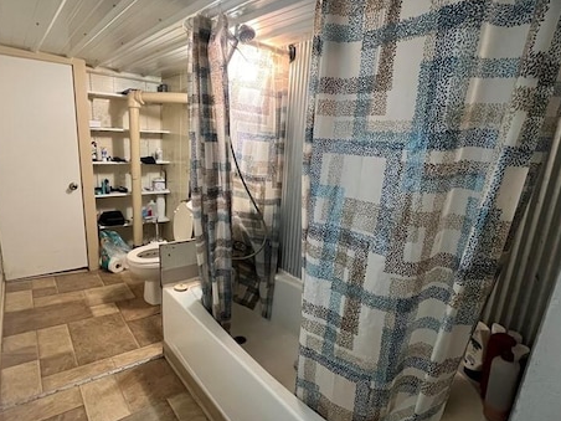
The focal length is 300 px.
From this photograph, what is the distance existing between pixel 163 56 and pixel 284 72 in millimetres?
1403

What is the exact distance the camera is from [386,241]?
3.01 feet

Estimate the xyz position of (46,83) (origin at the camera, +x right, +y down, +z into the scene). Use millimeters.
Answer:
(-2092, -1124, 2581)

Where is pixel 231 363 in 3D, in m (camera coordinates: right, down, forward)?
(-0.24, 0.72, 1.40)

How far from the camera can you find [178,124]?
3.34 meters

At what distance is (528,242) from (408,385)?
0.69 m

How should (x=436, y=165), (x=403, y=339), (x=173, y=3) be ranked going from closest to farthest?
(x=436, y=165) → (x=403, y=339) → (x=173, y=3)

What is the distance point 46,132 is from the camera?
8.67 ft

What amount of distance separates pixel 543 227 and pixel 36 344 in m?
2.88

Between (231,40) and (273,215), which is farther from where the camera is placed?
(273,215)

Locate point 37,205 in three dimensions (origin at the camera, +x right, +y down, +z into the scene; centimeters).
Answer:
(-230, -4, 271)

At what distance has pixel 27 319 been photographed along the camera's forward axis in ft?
7.23

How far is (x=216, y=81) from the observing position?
1.62 meters

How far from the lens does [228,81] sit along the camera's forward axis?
172 centimetres

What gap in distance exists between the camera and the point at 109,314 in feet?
7.81

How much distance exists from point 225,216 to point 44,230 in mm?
2241

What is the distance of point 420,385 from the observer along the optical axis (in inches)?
38.5

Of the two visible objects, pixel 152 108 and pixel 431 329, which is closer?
pixel 431 329

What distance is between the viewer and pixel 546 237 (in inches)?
44.8

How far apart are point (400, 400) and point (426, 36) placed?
3.66 feet

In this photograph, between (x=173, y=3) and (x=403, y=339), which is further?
(x=173, y=3)

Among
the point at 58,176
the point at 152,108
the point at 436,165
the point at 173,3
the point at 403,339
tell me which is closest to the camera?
the point at 436,165

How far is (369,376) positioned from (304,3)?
1.60 meters
